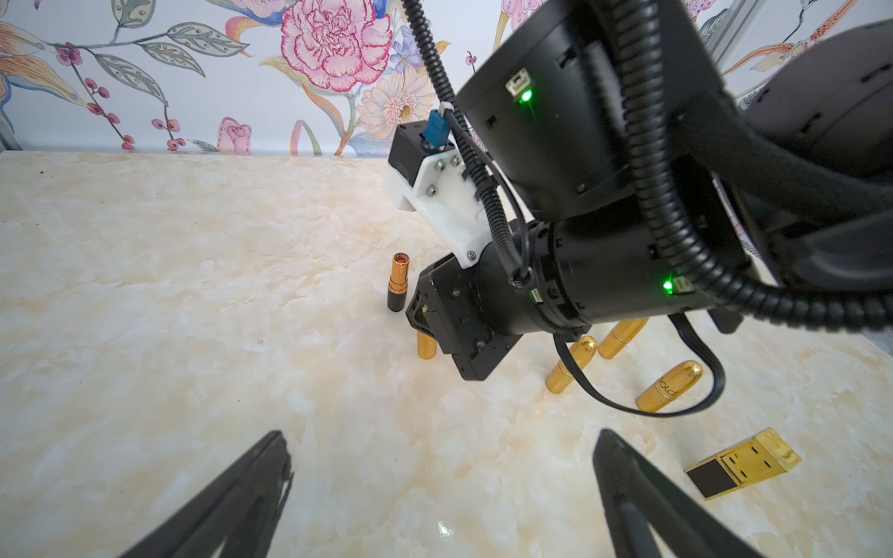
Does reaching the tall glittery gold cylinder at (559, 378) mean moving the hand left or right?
Right.
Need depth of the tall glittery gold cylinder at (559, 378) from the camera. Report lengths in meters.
About 0.294 m.
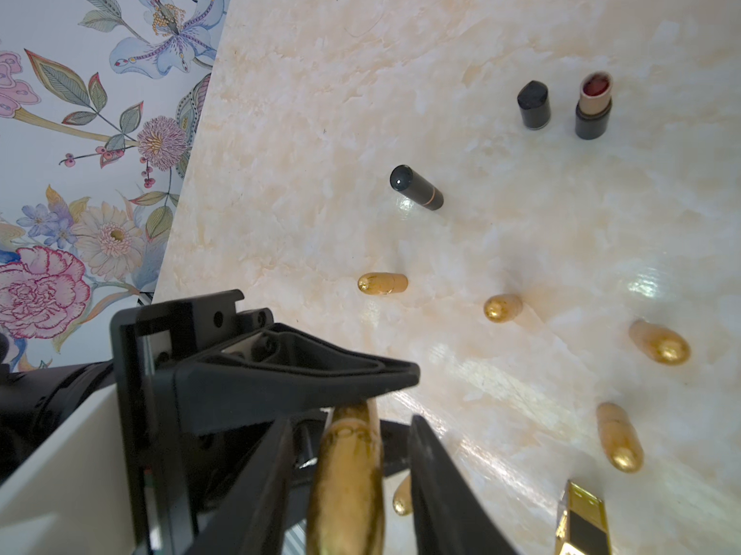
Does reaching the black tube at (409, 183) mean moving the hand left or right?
Right.
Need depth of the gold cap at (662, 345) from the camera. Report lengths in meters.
About 0.167 m.
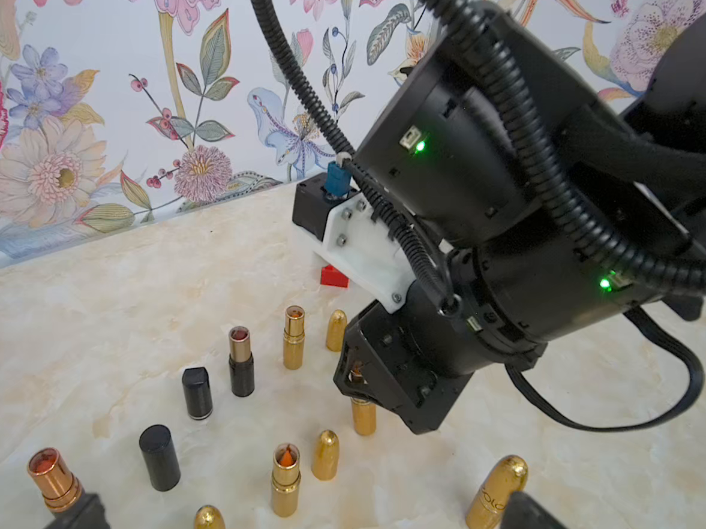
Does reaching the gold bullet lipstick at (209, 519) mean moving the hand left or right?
Left.
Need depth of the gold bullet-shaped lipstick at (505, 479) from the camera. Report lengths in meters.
About 0.241 m.
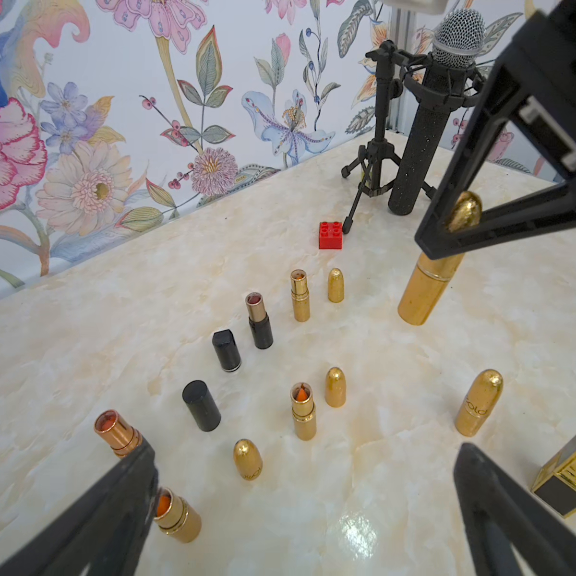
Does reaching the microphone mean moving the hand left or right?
Right.
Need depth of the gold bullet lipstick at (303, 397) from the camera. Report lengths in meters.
About 0.244 m.
